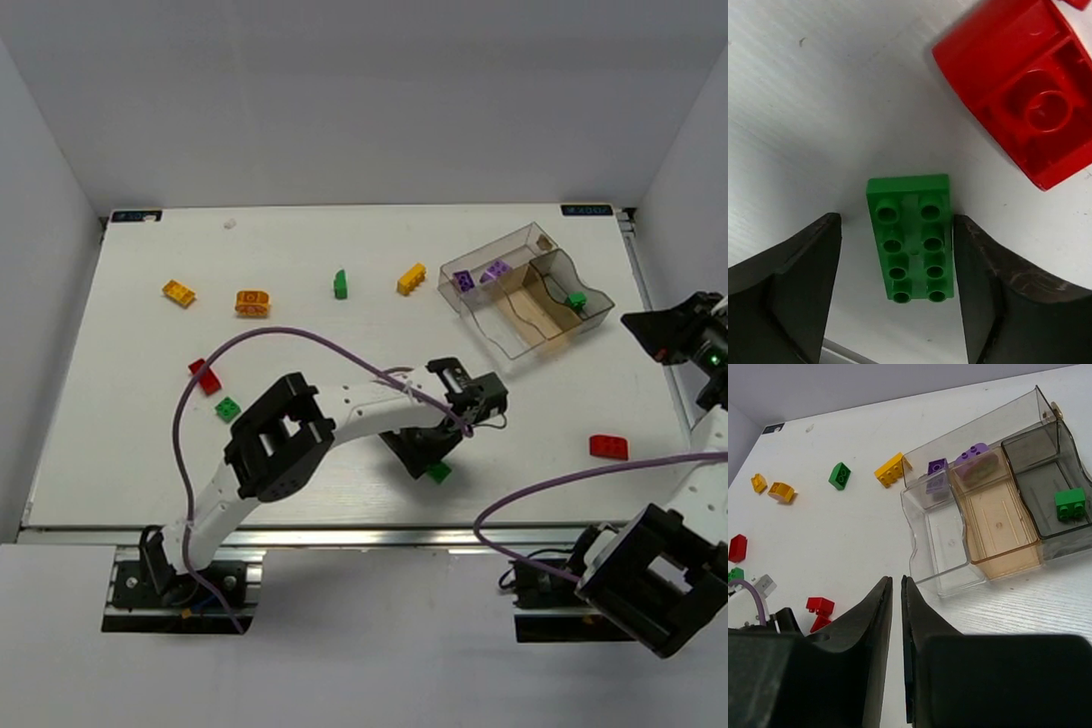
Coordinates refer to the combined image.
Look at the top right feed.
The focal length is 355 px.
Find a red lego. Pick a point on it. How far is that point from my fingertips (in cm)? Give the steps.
Where the fingertips would meet: pixel (894, 222), depth ~ 14.9 cm
Red lego: pixel (1032, 125), depth ~ 10.2 cm
Forward = object depth - fingertip depth = 10.2 - 14.9 = -4.7 cm
Right of the fingertips ~ 4.1 cm
Down from the fingertips ~ -3.3 cm
Straight-line distance = sqrt(forward**2 + right**2 + down**2) = sqrt((-4.7)**2 + 4.1**2 + (-3.3)**2) = 7.1 cm
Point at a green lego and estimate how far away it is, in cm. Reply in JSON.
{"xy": [910, 239], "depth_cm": 14.7}
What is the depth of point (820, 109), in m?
0.125
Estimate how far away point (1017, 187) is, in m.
0.140
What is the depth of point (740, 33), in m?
0.111
